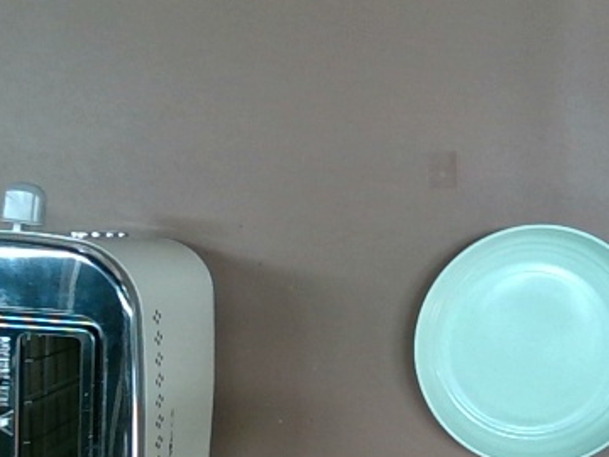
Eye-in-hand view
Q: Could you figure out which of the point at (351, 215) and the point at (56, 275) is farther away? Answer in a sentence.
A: Between the point at (351, 215) and the point at (56, 275), the one lying at greater depth is the point at (351, 215).
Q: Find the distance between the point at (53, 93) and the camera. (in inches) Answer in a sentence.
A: The point at (53, 93) lies at roughly 22.6 inches from the camera.
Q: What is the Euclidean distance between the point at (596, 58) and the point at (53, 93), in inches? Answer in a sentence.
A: The straight-line distance between the point at (596, 58) and the point at (53, 93) is 17.5 inches.
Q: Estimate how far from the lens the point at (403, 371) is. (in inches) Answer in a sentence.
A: The point at (403, 371) has a depth from the camera of 21.2 inches.
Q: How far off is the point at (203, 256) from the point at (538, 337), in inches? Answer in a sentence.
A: Taking depth into account, the point at (538, 337) and the point at (203, 256) are 11.3 inches apart.
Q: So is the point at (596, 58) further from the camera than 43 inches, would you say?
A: no
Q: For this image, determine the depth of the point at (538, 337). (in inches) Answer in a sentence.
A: The range from the camera to the point at (538, 337) is 20.4 inches.
